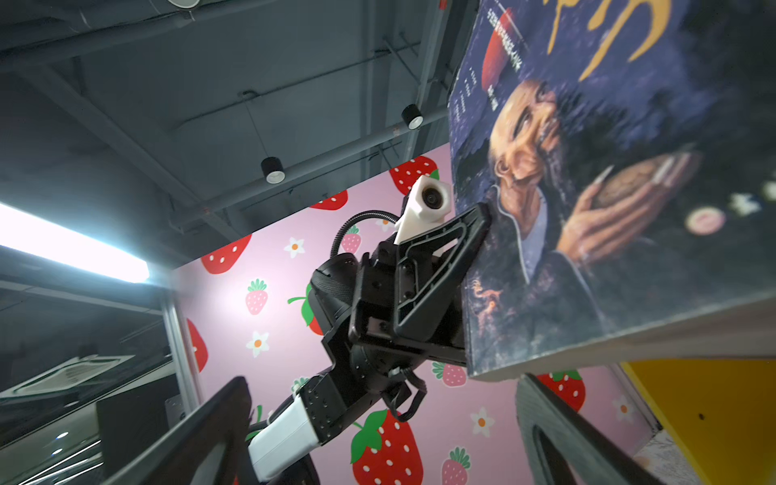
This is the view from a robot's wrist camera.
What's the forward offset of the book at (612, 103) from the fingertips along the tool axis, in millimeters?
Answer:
25 millimeters.
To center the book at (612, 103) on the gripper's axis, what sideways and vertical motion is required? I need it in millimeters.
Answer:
69 millimeters right; 84 millimeters up.
